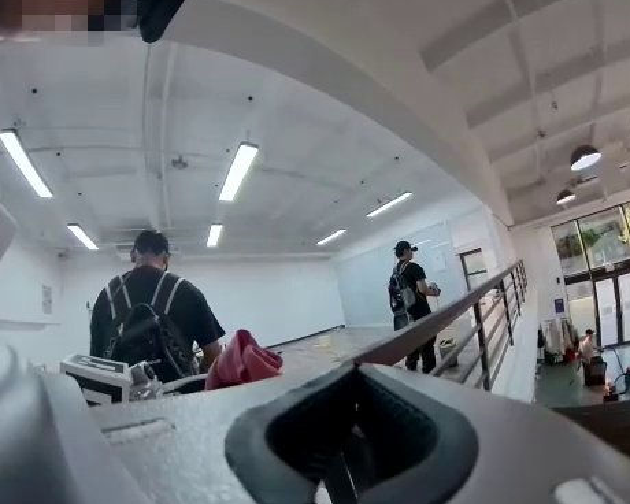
(1) Estimate how far the spot at (397, 180) lies from the spot at (256, 325) in the physical scene. No need to be exact.
Solution: 17 ft.
(2) Please tell me the depth of the spot at (256, 325) as seen from the camera. No need to be exact.
Solution: 18 ft.
(3) Tell me how far into the scene the spot at (397, 180) sits, measured from the camera. No need to be exact.
Solution: 15 ft.
(4) What distance separates the spot at (504, 203) from the camera? No need to be exact.
Solution: 13 ft.
(5) What's the z-distance of the spot at (430, 145) from the camera? No need to be exact.
Solution: 4 ft.
